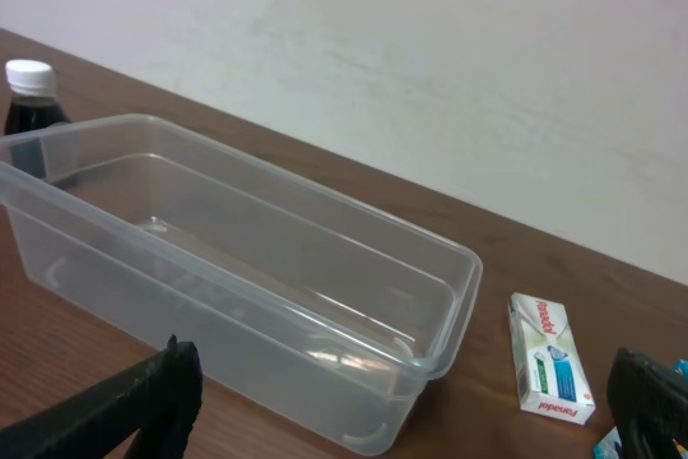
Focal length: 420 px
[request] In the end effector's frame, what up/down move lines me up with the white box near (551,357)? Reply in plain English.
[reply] The up/down offset of the white box near (551,357) from the tool axis, in the end effector's frame, is 0.163 meters down.
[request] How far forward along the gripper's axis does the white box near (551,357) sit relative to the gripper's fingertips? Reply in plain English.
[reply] The approach depth from the fingertips to the white box near (551,357) is about 0.190 meters.
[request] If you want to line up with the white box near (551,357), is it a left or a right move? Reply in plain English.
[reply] Relative to the gripper, the white box near (551,357) is on the right.
